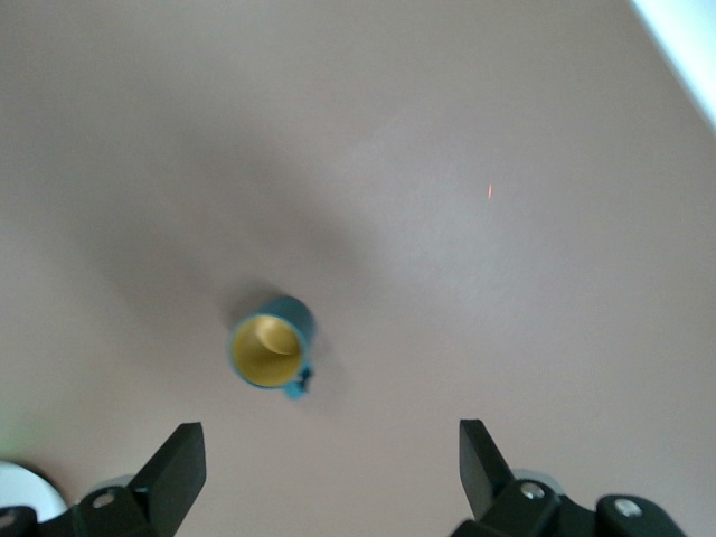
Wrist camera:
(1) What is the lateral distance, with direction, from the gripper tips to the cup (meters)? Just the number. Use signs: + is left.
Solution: 0.096
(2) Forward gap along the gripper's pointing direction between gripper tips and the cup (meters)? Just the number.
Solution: 0.360
